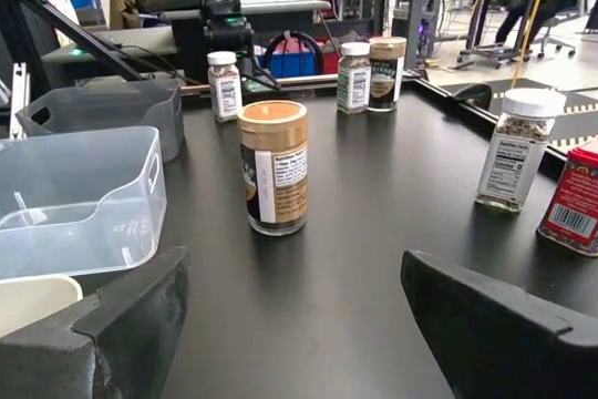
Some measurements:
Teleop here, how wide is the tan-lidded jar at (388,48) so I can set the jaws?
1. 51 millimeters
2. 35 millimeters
1.

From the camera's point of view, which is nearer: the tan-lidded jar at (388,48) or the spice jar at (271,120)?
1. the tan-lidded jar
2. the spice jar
2.

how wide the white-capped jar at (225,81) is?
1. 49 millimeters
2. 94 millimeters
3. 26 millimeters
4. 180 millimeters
1.

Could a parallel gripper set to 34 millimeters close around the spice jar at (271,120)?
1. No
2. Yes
1.

